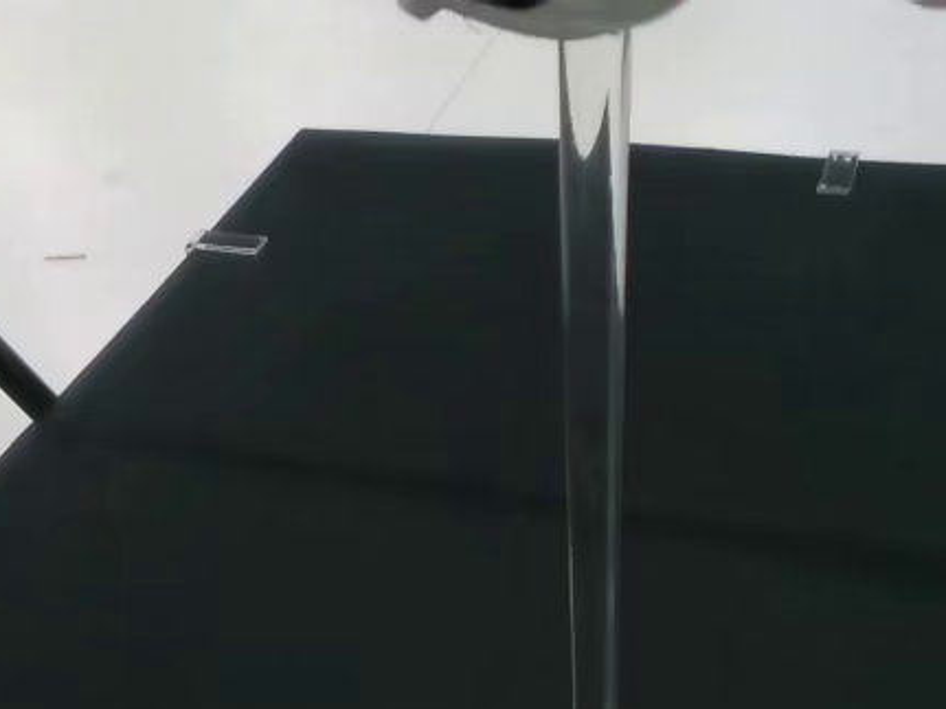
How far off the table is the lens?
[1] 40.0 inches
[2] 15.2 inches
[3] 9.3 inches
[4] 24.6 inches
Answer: 2
